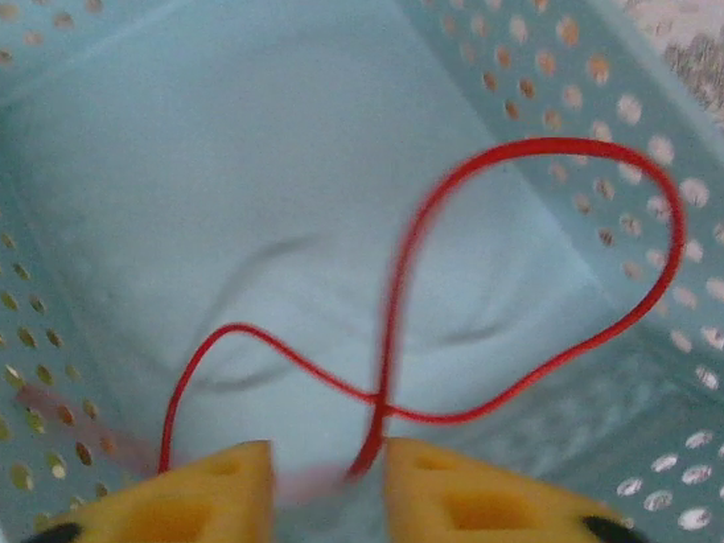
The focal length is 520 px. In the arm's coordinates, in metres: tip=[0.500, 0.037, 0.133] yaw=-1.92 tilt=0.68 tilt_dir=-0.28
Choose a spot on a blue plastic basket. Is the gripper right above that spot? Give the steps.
Blue plastic basket: pixel (157, 147)
Going straight down, the gripper lands at: (343, 428)
Offset right in the picture: about -0.078 m
Offset up in the picture: about 0.120 m
Picture right, in the arm's axes = (cos(yaw), sin(yaw)) = (cos(-1.92), sin(-1.92)) = (-0.342, -0.940)
Picture up, in the arm's axes = (-sin(yaw), cos(yaw)) = (0.940, -0.342)
Move = offset right * picture right + offset up * picture up = -0.078 * (-0.342, -0.940) + 0.120 * (0.940, -0.342) = (0.139, 0.032) m
New position = tip + move = (0.500, 0.037) + (0.139, 0.032) = (0.639, 0.069) m
Distance to move = sqrt(0.139^2 + 0.032^2) = 0.143 m
Lined up (within 0.02 m)? 0.143 >= 0.02, so no
